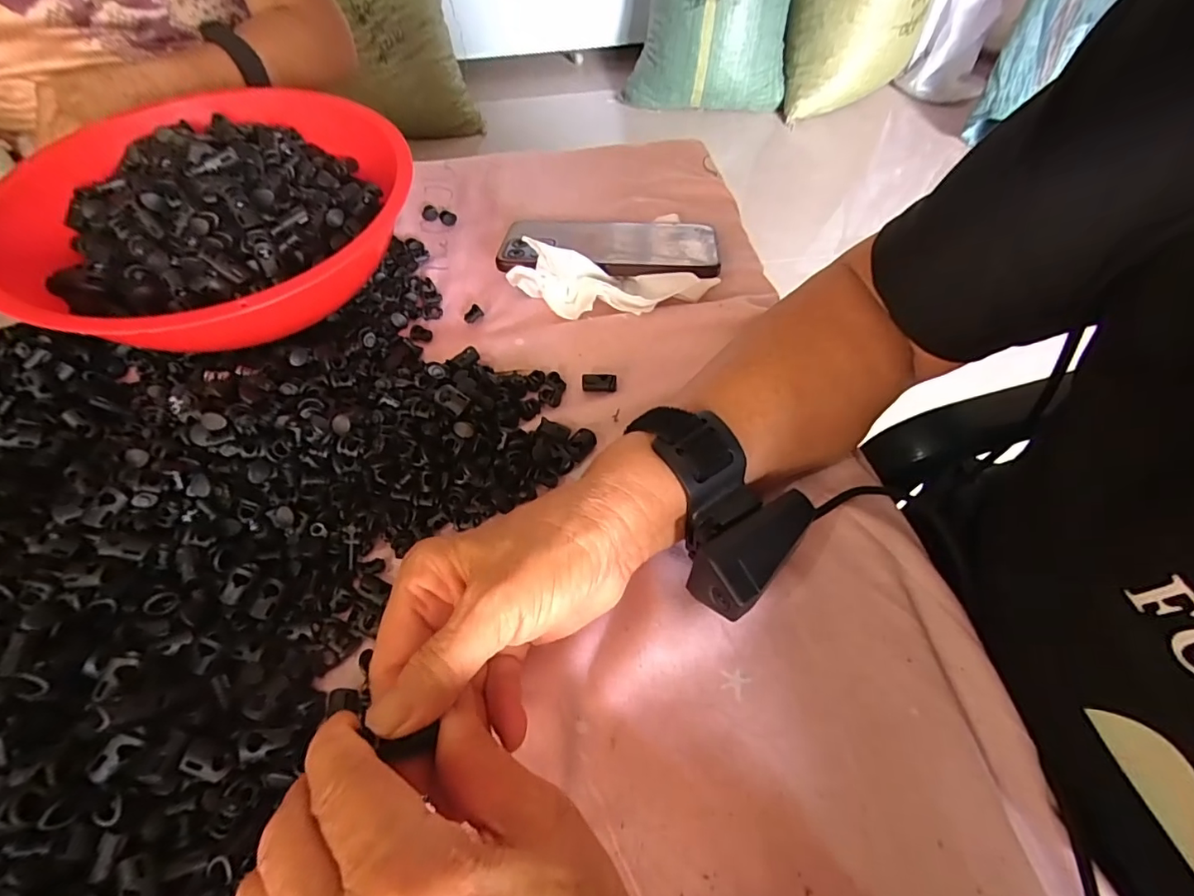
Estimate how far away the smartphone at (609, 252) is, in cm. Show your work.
Opposite edges: (500, 247), (718, 251)
Actual size parallel to the image plane ≈ 16.6 cm
Size in the image = √((718 − 500)² + (251 − 247)²) = 218 px
Focal length ≈ 520 px
Depth = focal length × actual size ÷ size in the image = 520 × 16.6 ÷ 218 = 39.6 cm
